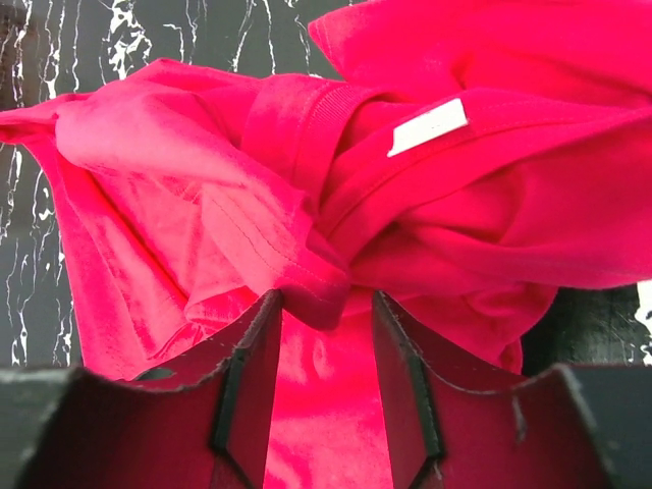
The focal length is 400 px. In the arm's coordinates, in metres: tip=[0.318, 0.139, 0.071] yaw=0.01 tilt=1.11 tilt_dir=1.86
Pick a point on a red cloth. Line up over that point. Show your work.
Red cloth: pixel (164, 250)
Going straight down, the gripper lands at: (325, 300)
Offset right in the image ≈ -0.154 m
Offset up in the image ≈ 0.040 m
Image right, in the arm's axes = (cos(yaw), sin(yaw)) = (cos(0.01), sin(0.01)) = (1.000, 0.010)
Image up, in the arm's axes = (-sin(yaw), cos(yaw)) = (-0.010, 1.000)
Move = offset right × image right + offset up × image up = -0.154 × (1.000, 0.010) + 0.040 × (-0.010, 1.000) = (-0.154, 0.038) m
New position = tip + move = (0.318, 0.139) + (-0.154, 0.038) = (0.164, 0.177) m
Distance to move = √((-0.154)² + 0.038²) = 0.159 m
Lined up already (within 0.02 m)? 0.159 ≥ 0.02, so no
